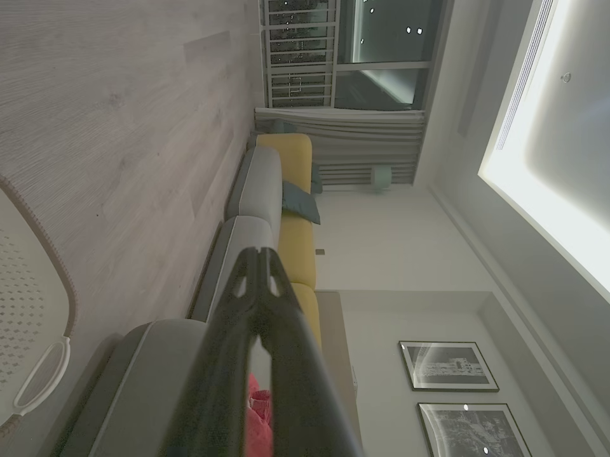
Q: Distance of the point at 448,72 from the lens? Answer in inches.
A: ~163.5 in
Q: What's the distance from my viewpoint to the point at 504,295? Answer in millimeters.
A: ~3253 mm
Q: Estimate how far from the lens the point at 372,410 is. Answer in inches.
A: ~98.5 in
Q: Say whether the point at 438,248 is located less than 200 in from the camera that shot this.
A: yes
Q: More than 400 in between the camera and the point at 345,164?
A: no
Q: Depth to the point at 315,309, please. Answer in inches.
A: ~93.9 in
